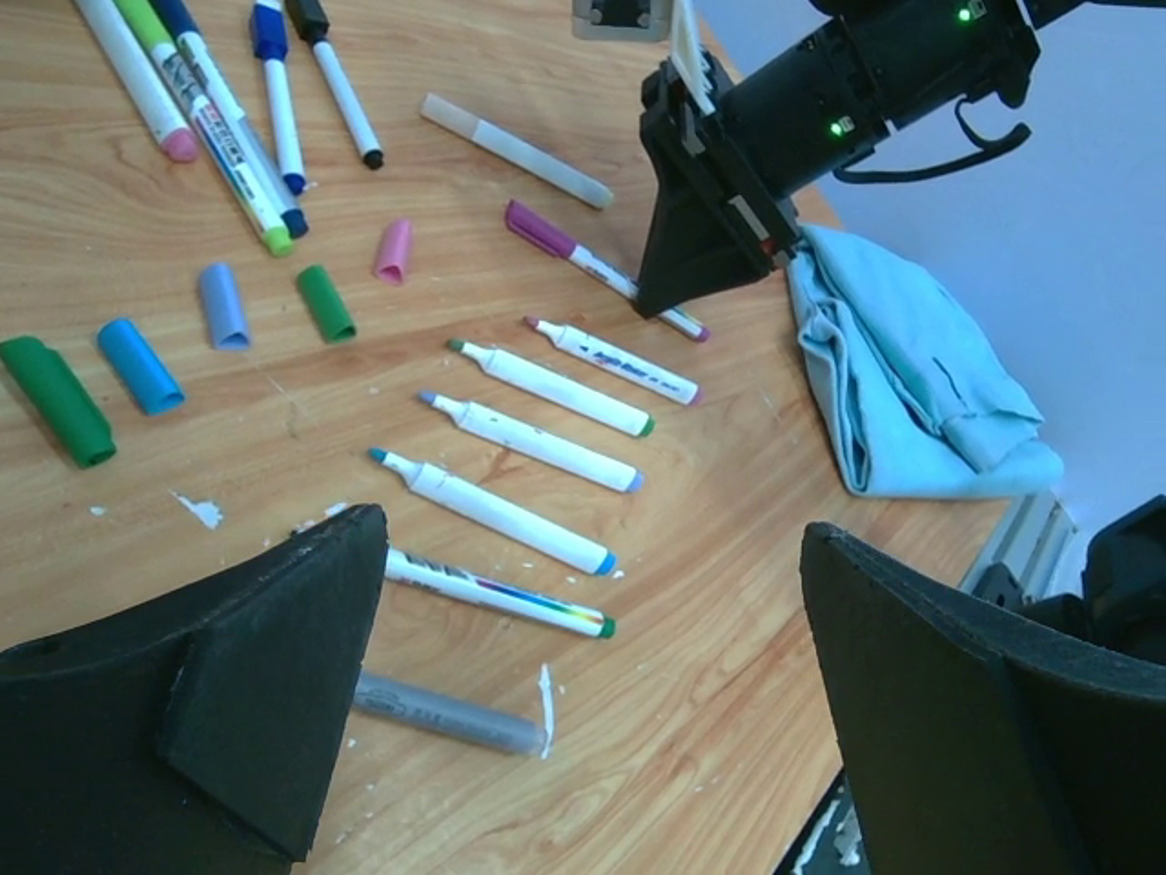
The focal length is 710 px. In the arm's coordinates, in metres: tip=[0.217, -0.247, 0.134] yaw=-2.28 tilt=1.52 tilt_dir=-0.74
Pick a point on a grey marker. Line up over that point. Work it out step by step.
Grey marker: pixel (447, 715)
Where the gripper would land: (386, 677)
Gap right in the image ≈ 0.022 m
Gap up in the image ≈ -0.007 m
Image right, in the arm's axes = (cos(yaw), sin(yaw)) = (cos(-2.28), sin(-2.28)) = (-0.651, -0.759)
Image up, in the arm's axes = (-sin(yaw), cos(yaw)) = (0.759, -0.651)
Move = gap right · image right + gap up · image up = 0.022 · (-0.651, -0.759) + (-0.007) · (0.759, -0.651) = (-0.020, -0.012) m
Target = tip + move = (0.217, -0.247) + (-0.020, -0.012) = (0.197, -0.259) m
Length of the move = √((-0.020)² + (-0.012)²) = 0.023 m
Lined up already (within 0.02 m)? 0.023 ≥ 0.02, so no
